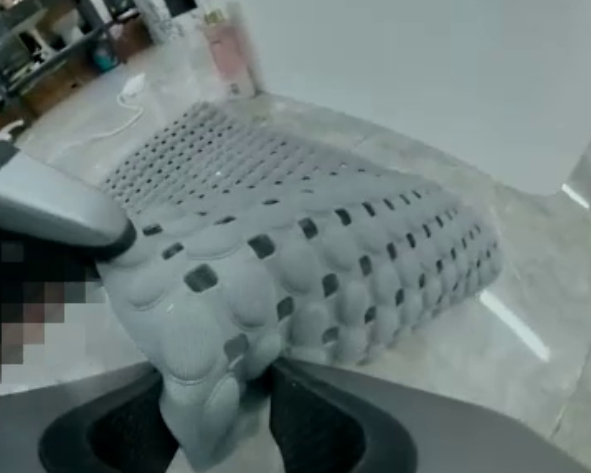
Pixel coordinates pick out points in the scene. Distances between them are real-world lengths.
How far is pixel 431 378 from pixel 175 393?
8.42 inches

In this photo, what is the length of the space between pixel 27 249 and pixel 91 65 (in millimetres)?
2627

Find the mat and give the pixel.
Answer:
(306,239)

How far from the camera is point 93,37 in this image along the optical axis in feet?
4.151

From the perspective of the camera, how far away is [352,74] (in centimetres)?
37.5

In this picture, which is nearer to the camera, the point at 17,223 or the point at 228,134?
the point at 17,223

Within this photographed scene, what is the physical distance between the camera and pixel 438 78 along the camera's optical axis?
29.7 cm

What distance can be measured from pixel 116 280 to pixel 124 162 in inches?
19.80

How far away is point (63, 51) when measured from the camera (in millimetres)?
1127

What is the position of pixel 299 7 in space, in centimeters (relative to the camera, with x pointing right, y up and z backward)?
(2.7, 37.2, -33.1)

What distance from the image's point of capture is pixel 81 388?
57 mm

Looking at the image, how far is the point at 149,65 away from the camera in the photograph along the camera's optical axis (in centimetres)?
111.1

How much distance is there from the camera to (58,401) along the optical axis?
46mm

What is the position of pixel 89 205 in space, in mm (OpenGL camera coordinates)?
(-78, 12, -75)

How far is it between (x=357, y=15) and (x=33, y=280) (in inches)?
17.83

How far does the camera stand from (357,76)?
14.64 inches

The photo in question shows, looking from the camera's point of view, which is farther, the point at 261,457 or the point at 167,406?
the point at 261,457

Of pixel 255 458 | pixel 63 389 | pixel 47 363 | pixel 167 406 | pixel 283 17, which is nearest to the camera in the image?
pixel 63 389

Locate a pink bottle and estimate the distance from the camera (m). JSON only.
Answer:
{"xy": [231, 51], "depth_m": 0.463}
